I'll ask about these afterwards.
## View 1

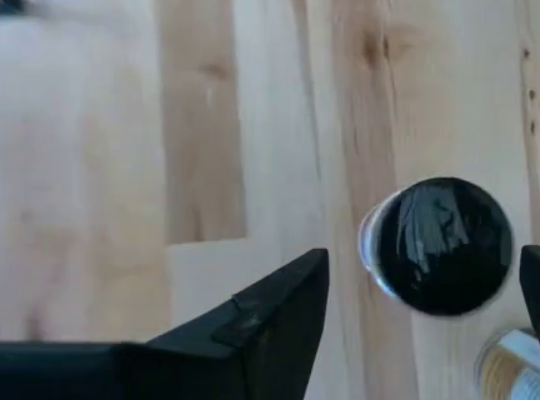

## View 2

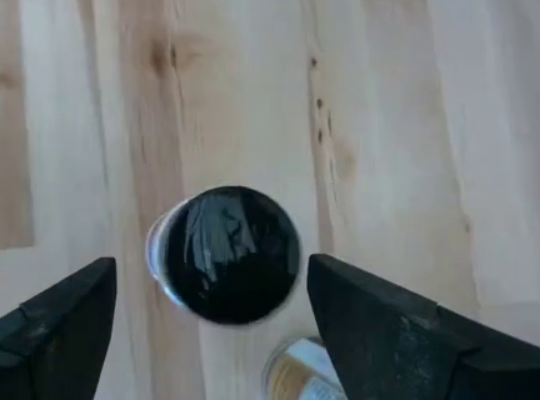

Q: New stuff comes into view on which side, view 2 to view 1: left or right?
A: left
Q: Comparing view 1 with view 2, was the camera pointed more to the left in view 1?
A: yes
